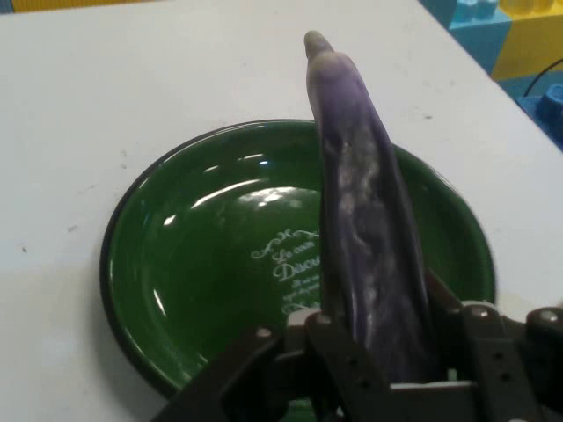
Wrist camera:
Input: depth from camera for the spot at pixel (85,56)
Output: The depth is 18.2 inches.
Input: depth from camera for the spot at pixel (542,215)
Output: The depth is 15.1 inches.
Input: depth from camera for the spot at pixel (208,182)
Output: The depth is 14.2 inches.
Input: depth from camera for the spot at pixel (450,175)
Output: The depth is 15.9 inches.
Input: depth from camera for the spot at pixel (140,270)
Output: The depth is 12.0 inches.
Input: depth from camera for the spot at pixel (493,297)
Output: The depth is 11.7 inches.
